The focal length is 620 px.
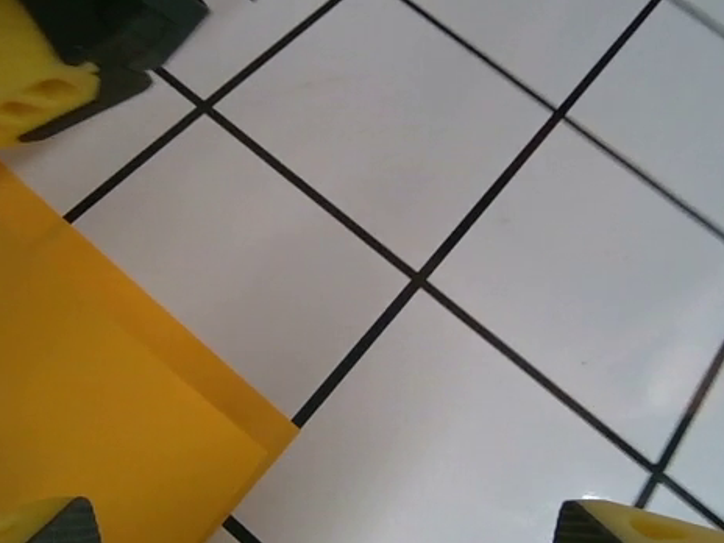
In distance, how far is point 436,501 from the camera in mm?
186

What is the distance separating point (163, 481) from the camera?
0.555 ft

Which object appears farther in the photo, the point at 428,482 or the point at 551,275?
the point at 551,275

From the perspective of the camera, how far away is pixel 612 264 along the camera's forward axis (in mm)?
235

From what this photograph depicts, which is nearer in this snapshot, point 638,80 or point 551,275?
point 551,275

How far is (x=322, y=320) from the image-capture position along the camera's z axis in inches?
7.93

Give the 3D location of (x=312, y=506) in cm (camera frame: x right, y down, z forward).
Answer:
(-1.4, 6.9, 17.7)

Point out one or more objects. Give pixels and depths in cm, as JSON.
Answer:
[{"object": "paper", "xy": [10, 330], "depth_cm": 17.7}]

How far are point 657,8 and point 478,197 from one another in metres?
0.146

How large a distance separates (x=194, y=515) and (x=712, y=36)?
301mm

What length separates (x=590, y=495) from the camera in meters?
0.197

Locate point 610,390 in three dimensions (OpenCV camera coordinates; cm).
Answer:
(8.4, 4.1, 21.3)

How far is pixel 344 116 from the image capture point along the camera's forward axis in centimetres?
23.6

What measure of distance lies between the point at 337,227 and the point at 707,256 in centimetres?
14.4

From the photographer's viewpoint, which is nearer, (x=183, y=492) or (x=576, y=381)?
(x=183, y=492)

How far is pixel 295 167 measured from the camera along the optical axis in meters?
0.223

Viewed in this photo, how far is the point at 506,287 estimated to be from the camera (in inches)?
8.70

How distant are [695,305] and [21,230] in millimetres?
238
